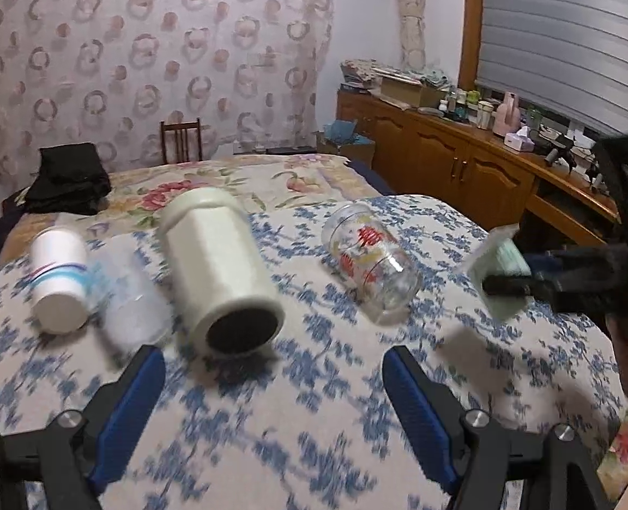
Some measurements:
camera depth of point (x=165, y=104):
1.68 metres
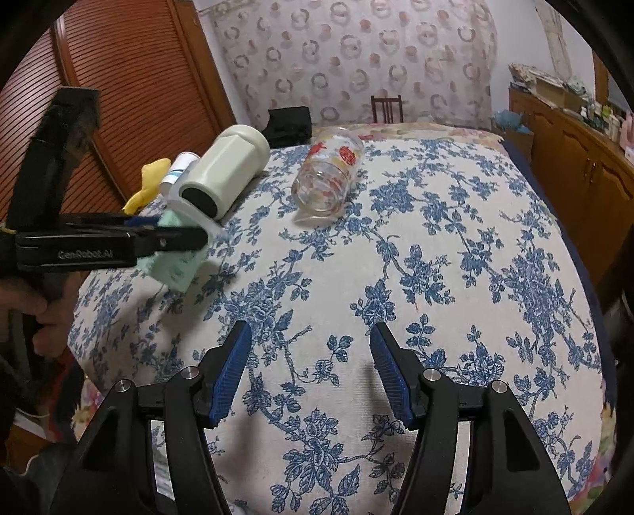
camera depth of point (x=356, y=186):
0.27 metres
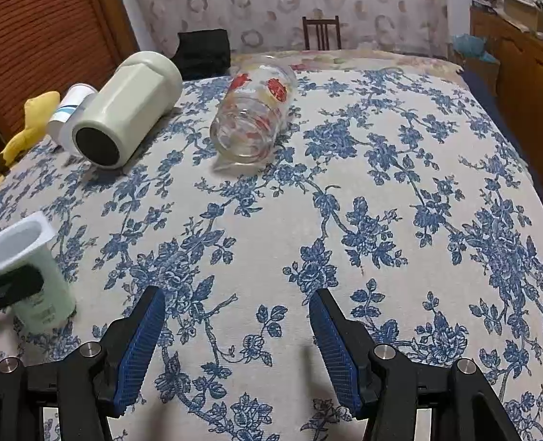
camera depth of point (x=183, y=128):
0.30 metres
